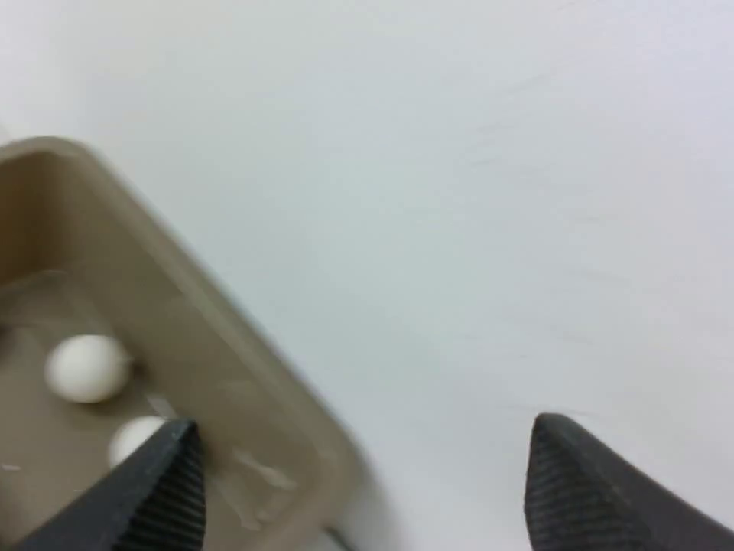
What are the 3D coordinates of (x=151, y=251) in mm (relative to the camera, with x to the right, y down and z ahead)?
(-111, -12, 356)

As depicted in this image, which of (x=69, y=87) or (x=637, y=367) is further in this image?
(x=69, y=87)

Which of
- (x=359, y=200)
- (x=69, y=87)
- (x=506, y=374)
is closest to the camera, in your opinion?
(x=506, y=374)

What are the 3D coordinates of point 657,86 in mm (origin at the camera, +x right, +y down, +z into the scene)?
(76, -50, 187)

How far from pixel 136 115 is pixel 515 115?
1.042ft

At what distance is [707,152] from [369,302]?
18.4 cm

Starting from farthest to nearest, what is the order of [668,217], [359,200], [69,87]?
[69,87] > [359,200] > [668,217]

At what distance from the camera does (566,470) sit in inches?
3.97

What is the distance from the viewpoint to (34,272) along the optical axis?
0.428 metres

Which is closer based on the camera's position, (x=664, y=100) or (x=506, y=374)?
(x=664, y=100)

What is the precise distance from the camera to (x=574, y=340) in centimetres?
24.5

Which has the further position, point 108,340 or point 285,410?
point 108,340

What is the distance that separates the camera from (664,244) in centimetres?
20.4

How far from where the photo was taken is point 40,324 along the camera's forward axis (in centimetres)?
42.5

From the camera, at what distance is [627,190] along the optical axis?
0.675 ft

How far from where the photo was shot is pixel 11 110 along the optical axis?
0.542 m

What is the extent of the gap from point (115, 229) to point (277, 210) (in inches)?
3.52

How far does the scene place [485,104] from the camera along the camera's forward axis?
0.234 m

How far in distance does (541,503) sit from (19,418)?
359 mm

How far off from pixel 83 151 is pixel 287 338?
0.158 metres

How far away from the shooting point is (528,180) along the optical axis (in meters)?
0.233

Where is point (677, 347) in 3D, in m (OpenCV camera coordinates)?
(0.094, 0.022, 0.215)

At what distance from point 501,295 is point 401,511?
0.558 feet
